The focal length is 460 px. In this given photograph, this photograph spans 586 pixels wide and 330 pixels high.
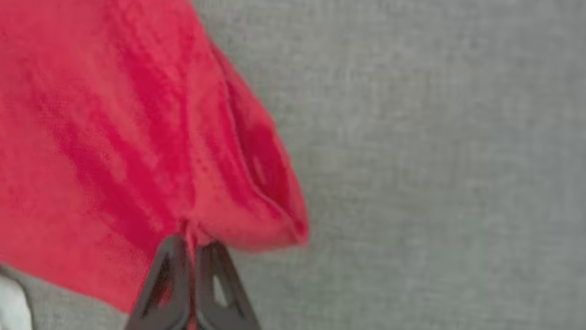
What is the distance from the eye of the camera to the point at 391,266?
0.468 feet

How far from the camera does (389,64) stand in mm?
149

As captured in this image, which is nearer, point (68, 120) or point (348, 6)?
point (68, 120)

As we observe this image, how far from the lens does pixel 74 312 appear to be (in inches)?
4.98

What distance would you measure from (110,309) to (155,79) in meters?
0.071

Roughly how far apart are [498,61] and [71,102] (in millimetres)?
127

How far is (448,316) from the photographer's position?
0.144 metres

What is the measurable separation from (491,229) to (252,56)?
8.7 cm

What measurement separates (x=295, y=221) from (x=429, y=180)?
0.043 metres

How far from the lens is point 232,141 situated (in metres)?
0.120

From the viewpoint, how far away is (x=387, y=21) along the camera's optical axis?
0.151m

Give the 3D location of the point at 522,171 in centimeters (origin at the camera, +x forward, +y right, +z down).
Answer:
(15.2, 6.6, 0.2)

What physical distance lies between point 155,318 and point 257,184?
0.059 metres

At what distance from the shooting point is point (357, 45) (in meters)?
0.148

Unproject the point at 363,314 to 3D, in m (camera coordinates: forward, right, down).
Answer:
(0.140, 0.021, 0.044)

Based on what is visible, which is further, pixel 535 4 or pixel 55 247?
pixel 535 4

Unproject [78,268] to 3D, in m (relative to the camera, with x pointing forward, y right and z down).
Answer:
(0.123, -0.063, 0.030)

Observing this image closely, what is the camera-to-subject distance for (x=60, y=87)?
127mm

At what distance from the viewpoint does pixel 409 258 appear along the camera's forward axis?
144 mm

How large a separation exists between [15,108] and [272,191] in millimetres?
81

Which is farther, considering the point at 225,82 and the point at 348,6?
the point at 348,6
